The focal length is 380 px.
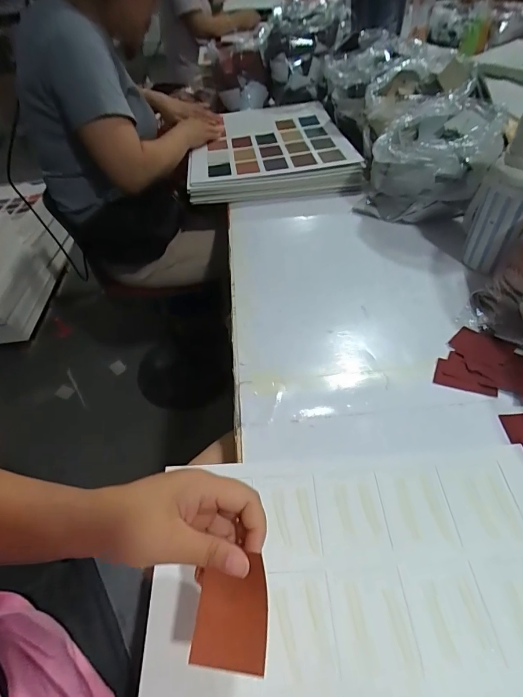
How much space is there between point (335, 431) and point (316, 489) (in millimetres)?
68

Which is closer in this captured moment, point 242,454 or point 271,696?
point 271,696

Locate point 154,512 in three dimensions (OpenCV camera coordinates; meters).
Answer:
(-0.071, 0.109, 0.253)

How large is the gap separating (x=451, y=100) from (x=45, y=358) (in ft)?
5.27

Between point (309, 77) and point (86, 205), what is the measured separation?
0.71 meters

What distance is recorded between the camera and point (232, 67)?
1.05 m

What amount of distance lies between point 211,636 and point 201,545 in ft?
0.18

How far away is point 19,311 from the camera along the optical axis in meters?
1.46

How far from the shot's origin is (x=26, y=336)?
1.47 meters

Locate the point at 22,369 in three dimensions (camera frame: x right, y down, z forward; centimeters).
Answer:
(-98.9, 8.5, 157.4)

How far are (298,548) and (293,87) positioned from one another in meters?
1.19

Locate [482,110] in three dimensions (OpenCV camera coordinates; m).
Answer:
(0.372, -0.402, 0.642)

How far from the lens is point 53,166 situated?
884 millimetres

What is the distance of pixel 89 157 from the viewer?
77.8 cm

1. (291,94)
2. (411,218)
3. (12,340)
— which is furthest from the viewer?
(12,340)

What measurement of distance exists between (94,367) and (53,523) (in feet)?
4.69

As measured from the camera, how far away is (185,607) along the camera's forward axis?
30.5 centimetres

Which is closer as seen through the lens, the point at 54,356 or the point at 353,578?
the point at 353,578

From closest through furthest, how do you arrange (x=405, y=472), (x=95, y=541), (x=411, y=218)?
(x=95, y=541) → (x=405, y=472) → (x=411, y=218)

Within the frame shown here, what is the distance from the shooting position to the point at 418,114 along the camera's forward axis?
71.6cm

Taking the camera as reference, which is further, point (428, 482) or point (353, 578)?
point (428, 482)

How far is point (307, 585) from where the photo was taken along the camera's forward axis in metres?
0.31

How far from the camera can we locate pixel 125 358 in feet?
5.25
